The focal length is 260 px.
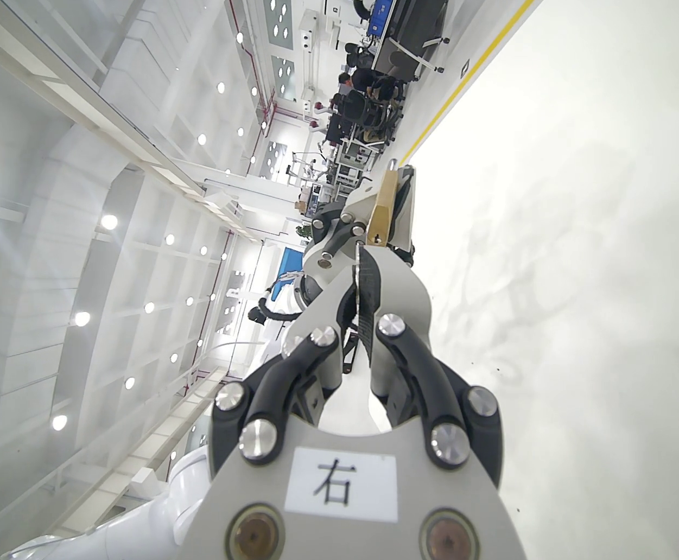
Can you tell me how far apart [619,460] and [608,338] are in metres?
0.070

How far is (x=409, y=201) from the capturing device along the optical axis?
0.160 metres

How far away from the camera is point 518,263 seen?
0.236m

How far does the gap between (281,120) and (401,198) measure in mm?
7312

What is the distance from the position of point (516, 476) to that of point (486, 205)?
0.266 metres

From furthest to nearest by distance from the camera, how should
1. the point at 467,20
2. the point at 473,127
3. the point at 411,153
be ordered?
the point at 411,153 → the point at 467,20 → the point at 473,127

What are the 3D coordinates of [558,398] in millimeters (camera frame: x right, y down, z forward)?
(158, 85, 178)

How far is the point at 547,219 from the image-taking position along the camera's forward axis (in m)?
0.211

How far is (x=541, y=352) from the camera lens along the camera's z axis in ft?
0.649

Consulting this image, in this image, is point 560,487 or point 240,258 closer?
point 560,487

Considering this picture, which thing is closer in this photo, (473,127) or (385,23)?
(473,127)

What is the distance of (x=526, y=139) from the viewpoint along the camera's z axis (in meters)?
0.247

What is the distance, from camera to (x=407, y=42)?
2.575 metres

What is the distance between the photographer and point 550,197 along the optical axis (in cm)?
21.0

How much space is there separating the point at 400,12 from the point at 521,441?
3.508m

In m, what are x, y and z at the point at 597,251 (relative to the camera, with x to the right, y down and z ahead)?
(0.180, -0.019, 0.166)

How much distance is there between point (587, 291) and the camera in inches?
6.69

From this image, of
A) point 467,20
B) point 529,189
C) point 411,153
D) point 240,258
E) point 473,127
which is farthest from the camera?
point 240,258

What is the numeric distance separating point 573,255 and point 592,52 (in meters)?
0.175

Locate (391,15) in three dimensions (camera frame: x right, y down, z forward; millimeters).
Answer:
(490, -2485, 2161)

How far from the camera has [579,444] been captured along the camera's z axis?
0.516ft

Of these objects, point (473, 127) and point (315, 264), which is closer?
point (315, 264)

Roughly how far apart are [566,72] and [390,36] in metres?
3.429
